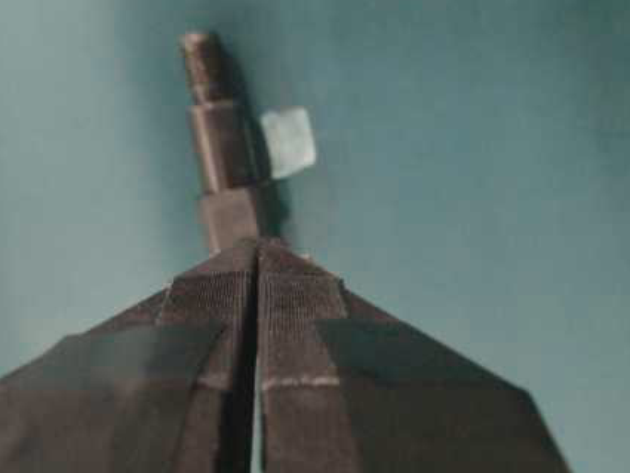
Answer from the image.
Does the shaft at 218,141 fall at a range of less than 20 centimetres from the camera? Answer: No.
Estimate the true distance between the spot at 46,322 and the shaft at 218,141. Use cm. A rough figure will do. Tell me briefly. Answer: Around 7 centimetres.
Any idea how far the spot at 171,111 is from the tape scrap at 291,141? Use cm. A rough figure will do. Tell me briefly. Answer: Best guess: 3 centimetres.
Need depth of the tape scrap at 291,141 from the camera. Use cm. A rough figure will do. Answer in a sentence. Answer: I'd estimate 25 centimetres.
how about the spot at 329,163, is it farther than 10 centimetres from the camera Answer: Yes.
How far off is the spot at 171,111 from whoever took this picture? Use cm. A rough figure will do. Answer in a sentence. Answer: It's 25 centimetres away.
What's the range from the camera to the spot at 580,68? Use cm. A rough figure will do. Answer in a sentence. Answer: That's 24 centimetres.
I'm wondering how far the spot at 580,68 is from the spot at 329,163. Use cm. A rough figure will do. Answer in a sentence. Answer: It's about 7 centimetres.
